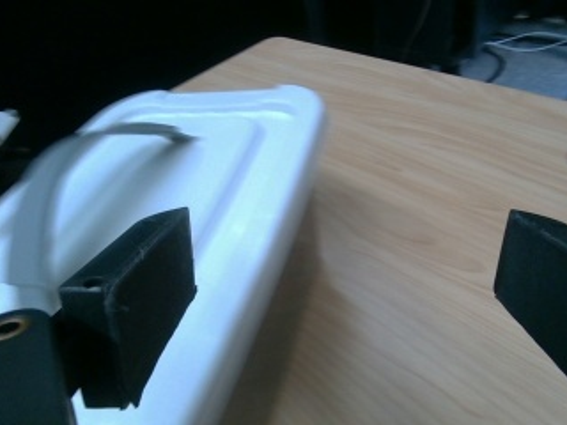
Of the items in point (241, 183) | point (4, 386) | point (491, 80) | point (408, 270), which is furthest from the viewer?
point (491, 80)

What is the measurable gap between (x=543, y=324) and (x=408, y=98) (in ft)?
1.40

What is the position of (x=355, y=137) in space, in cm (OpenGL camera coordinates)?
(8.0, 8.4, -42.6)

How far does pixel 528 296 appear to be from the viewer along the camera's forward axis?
0.270 feet

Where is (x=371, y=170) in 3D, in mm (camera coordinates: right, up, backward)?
(88, 41, -380)

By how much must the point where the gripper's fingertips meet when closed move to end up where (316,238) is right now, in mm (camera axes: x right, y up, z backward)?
(13, -16, -221)

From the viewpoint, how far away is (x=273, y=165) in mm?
204

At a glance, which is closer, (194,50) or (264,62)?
(264,62)

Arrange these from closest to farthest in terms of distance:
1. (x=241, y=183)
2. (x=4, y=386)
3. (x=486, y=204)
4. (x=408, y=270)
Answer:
(x=4, y=386) < (x=241, y=183) < (x=408, y=270) < (x=486, y=204)

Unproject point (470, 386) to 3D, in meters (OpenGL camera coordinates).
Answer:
(0.112, -0.105, -0.224)

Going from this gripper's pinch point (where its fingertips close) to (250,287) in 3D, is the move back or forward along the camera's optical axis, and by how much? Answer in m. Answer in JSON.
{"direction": "forward", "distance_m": 0.050}

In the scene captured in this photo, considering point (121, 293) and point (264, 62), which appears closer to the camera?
point (121, 293)

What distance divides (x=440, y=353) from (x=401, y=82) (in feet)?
1.20

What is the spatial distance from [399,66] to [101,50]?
663 mm

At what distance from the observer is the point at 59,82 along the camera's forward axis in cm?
80.2

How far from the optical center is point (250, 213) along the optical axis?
0.19m

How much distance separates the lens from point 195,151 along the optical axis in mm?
231

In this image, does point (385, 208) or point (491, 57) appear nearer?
point (385, 208)

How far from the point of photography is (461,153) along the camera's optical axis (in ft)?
1.21

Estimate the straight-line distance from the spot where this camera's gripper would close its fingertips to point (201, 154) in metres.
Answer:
0.14

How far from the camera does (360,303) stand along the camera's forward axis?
0.28 metres

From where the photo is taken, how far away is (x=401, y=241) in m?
0.31

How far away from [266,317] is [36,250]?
0.16 metres

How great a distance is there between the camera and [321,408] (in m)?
0.23

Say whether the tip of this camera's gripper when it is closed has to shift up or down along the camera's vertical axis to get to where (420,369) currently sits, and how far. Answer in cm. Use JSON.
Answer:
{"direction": "down", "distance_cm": 9.2}

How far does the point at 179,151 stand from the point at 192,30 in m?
0.93

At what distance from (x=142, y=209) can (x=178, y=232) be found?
0.13m
